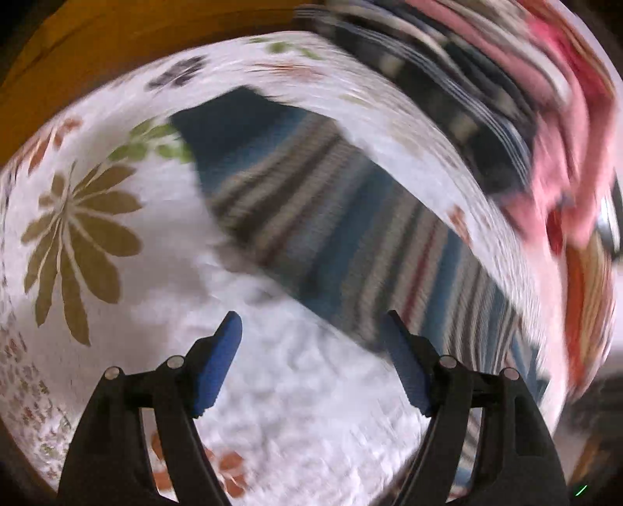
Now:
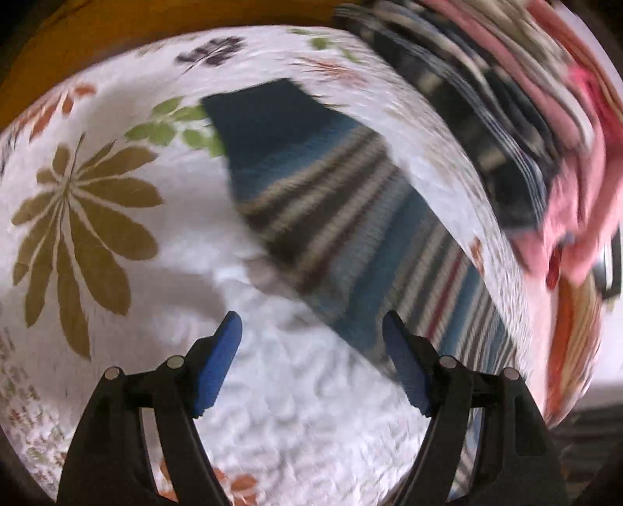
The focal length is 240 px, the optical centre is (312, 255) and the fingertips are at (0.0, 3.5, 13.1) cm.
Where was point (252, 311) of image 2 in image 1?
[224, 290]
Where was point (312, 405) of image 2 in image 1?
[288, 378]
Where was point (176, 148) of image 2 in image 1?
[151, 161]
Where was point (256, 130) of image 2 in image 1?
[218, 135]
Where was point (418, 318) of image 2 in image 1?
[393, 287]
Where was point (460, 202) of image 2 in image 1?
[433, 173]
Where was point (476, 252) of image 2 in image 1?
[456, 219]
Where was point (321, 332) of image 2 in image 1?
[287, 304]
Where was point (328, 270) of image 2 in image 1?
[289, 247]
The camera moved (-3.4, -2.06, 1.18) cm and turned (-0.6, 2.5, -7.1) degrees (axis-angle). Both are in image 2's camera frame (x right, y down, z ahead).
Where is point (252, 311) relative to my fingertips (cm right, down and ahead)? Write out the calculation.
In image 1: (224, 290)
Lens distortion: too large to triangulate
Depth by eye ≈ 13.9 cm
Right of the camera = (x - centre x) * depth / focal length = (252 - 312) * 13.9 / 240 = -3.5 cm
Down from the camera = (y - centre y) * depth / focal length = (311 - 255) * 13.9 / 240 = 3.2 cm
From the fingertips = (right, down, depth) - fingertips = (-3.5, 3.2, 13.9) - (0.0, 3.5, 13.1) = (-3.5, -0.3, 0.8) cm
Between the fingers? maybe
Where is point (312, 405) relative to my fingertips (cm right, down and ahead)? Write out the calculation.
In image 1: (288, 378)
Lens distortion: too large to triangulate
Depth by eye ≈ 13.9 cm
Right of the camera ≈ 0.0 cm
Down from the camera ≈ 10.1 cm
From the fingertips = (right, down, depth) - fingertips = (0.0, 10.1, 13.9) - (0.0, 3.5, 13.1) = (0.0, 6.6, 0.8) cm
Between the fingers? no
